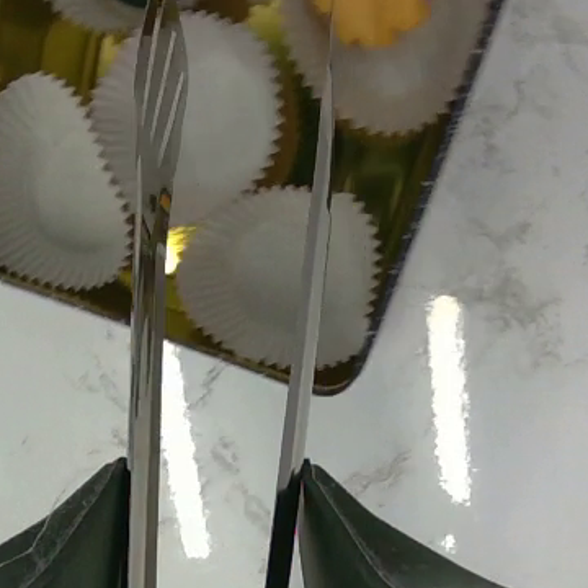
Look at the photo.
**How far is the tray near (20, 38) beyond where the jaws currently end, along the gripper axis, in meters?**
Around 0.18 meters

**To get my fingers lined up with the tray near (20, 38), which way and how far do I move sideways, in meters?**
0.07 meters left

